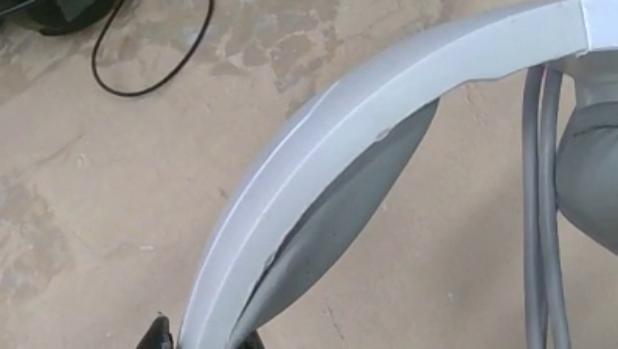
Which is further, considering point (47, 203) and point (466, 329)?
point (47, 203)

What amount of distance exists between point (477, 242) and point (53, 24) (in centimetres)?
27.7

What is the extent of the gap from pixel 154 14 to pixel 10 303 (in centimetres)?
20.2

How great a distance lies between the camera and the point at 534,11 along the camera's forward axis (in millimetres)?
120

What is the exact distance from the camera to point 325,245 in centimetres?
12.0

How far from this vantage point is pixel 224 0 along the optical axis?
0.43 meters

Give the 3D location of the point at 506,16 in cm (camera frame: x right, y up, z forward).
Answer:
(3.3, 2.7, 11.9)

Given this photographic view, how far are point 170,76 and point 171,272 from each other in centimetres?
12.3

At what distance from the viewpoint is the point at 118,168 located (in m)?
0.39

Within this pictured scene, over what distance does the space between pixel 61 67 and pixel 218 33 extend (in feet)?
0.35

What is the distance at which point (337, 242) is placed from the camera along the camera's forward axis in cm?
12.3

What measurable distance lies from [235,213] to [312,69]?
0.29m

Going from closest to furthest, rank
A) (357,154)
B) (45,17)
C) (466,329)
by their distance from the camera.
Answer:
(357,154), (466,329), (45,17)

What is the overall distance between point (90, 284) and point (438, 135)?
0.694ft

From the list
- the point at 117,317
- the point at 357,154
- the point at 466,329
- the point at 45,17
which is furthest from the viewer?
the point at 45,17

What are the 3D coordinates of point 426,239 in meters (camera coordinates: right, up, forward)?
(0.059, -0.034, 0.351)

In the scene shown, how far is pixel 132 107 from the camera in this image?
40.8 centimetres

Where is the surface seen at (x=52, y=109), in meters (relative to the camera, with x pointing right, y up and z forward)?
(-0.165, 0.042, 0.417)

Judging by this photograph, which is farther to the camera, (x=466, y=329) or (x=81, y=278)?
(x=81, y=278)

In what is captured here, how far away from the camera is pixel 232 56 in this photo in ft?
1.34

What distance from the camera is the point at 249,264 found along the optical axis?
0.11 meters

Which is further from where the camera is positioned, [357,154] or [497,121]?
[497,121]

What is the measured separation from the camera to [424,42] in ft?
0.40
